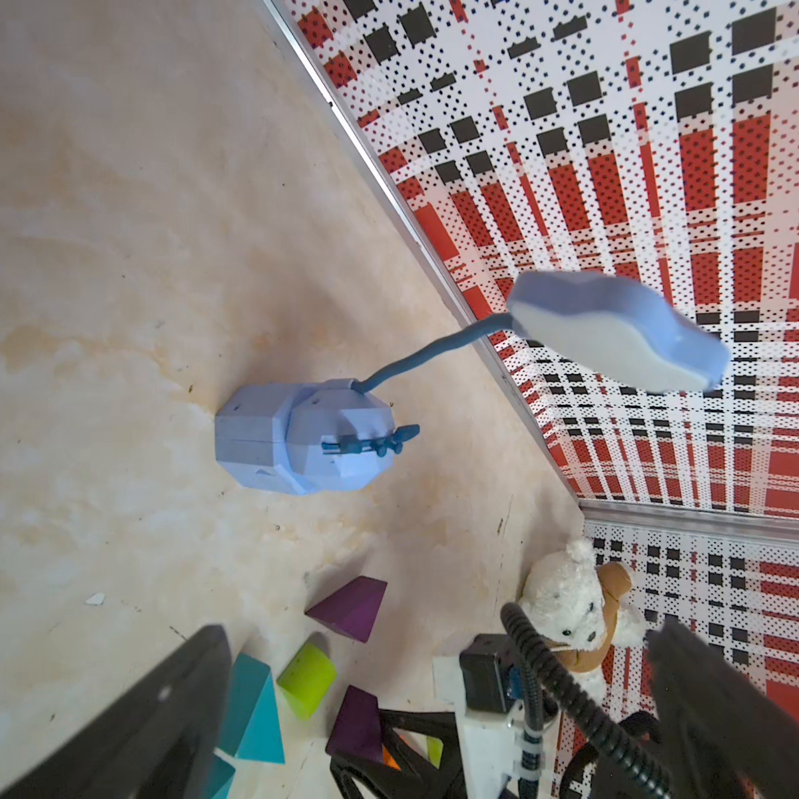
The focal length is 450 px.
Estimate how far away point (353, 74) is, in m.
0.36
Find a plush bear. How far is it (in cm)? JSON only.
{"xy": [572, 594], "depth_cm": 59.1}
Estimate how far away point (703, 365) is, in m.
0.09
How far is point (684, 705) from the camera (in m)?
0.08
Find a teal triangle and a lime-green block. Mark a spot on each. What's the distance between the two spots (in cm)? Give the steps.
Teal triangle: pixel (261, 744), depth ≈ 24.6 cm
Lime-green block: pixel (305, 680), depth ≈ 29.5 cm
Gap across the image ≈ 1.1 cm
Depth gap = 29.5 − 24.6 = 4.9 cm
Distance = √(gap across the image² + depth gap²) = √(1.1² + 4.9²) = 5.0 cm
